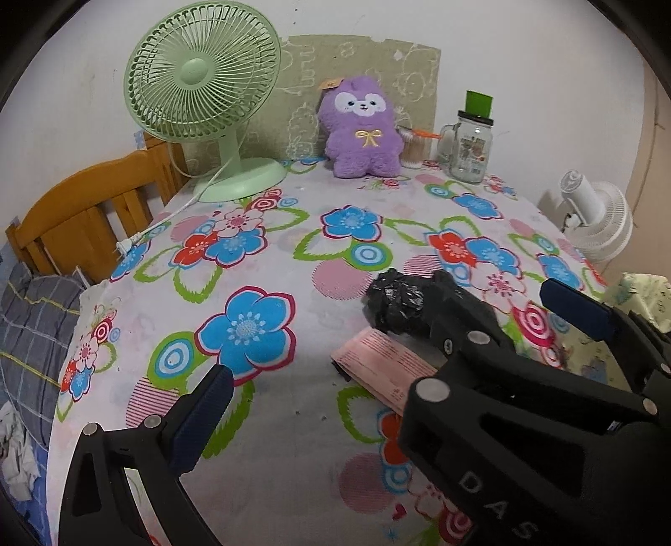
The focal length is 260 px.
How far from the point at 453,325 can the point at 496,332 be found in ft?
0.056

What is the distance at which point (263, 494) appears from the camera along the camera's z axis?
0.112 metres

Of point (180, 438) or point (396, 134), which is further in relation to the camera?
point (396, 134)

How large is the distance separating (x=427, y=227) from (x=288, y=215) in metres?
0.177

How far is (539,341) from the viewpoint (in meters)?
0.181

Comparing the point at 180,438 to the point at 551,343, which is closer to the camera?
the point at 180,438

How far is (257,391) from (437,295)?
13.0 cm

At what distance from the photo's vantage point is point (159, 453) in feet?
0.163

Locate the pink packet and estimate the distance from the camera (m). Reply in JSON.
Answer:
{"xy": [382, 370], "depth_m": 0.161}

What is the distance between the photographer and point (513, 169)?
544 mm

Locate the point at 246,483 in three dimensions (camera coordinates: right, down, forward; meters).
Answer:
(-0.055, 0.113, 0.116)

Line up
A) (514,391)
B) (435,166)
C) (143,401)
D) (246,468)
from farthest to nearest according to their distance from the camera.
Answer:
1. (435,166)
2. (143,401)
3. (246,468)
4. (514,391)

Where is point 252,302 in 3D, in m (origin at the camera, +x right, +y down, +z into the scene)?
(-0.075, 0.008, 0.216)

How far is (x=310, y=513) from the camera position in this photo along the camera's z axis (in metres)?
0.105

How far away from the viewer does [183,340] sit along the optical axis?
0.609ft

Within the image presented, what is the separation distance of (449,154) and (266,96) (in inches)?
14.79

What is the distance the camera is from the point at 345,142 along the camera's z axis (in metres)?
0.377

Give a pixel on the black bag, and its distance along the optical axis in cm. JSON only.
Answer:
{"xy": [394, 302], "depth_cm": 17.9}

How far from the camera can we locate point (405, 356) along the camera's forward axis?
0.558ft
